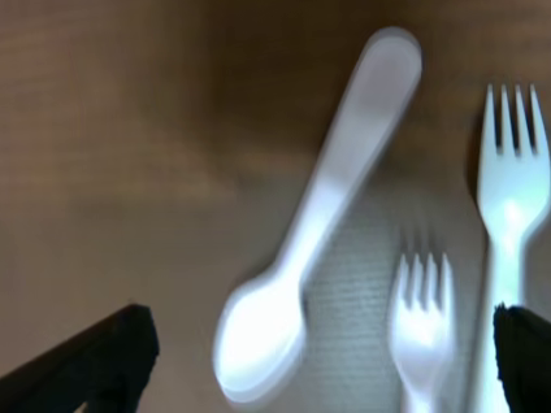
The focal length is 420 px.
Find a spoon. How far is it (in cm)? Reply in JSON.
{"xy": [260, 333], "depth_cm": 18.0}
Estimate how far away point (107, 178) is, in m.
0.18
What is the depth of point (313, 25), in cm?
16.4
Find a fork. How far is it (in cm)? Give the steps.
Position in the image: (422, 313)
Endpoints: (389, 333), (455, 333)
Span in the image = 455 - 389 = 66 px
Physical span ≈ 2.7 cm
Distance from the camera = focal length * physical span / span in the image = 420 * 2.7 / 66 = 17.2 cm
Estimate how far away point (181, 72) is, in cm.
17.3
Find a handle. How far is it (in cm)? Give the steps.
Position in the image: (387, 70)
Endpoints: (290, 281), (406, 33)
Span in the image = sqrt((406 - 290)^2 + (281 - 33)^2) = 274 px
Physical span ≈ 10.9 cm
Distance from the camera = focal length * physical span / span in the image = 420 * 10.9 / 274 = 16.7 cm
